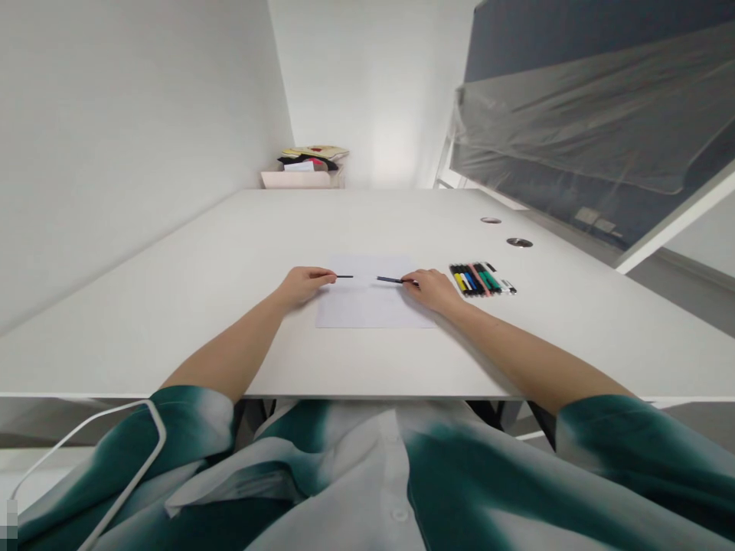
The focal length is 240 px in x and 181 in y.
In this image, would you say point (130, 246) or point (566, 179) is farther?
point (566, 179)

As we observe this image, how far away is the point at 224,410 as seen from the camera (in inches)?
10.20

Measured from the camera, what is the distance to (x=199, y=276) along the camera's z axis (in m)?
0.527

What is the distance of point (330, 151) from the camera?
6.155 feet

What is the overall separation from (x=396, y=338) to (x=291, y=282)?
0.221m

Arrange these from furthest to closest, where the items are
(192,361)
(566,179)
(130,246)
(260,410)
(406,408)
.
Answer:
1. (566,179)
2. (130,246)
3. (260,410)
4. (406,408)
5. (192,361)

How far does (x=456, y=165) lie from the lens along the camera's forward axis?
72.85 inches

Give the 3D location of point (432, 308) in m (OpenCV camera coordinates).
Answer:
(0.111, 0.076, 0.412)

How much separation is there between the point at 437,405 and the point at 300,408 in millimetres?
215

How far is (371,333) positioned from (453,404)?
0.648 feet

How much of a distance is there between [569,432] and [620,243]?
2.541 ft

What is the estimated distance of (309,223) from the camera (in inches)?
33.11

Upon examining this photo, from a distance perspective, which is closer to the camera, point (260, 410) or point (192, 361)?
point (192, 361)

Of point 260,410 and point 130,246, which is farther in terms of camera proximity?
point 130,246

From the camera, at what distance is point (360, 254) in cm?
64.6

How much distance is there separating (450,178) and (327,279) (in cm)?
177.5

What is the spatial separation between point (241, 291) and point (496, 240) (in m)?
0.729

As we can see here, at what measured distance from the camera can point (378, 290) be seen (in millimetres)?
506

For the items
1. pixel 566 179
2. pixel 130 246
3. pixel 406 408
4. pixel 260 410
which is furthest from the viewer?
pixel 566 179

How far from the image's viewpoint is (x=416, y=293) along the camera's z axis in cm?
43.9

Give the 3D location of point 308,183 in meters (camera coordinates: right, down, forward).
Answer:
(-0.368, -0.764, 1.482)

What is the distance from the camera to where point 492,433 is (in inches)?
12.15

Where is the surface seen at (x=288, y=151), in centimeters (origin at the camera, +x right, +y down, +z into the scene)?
(-59.9, -124.1, 177.7)
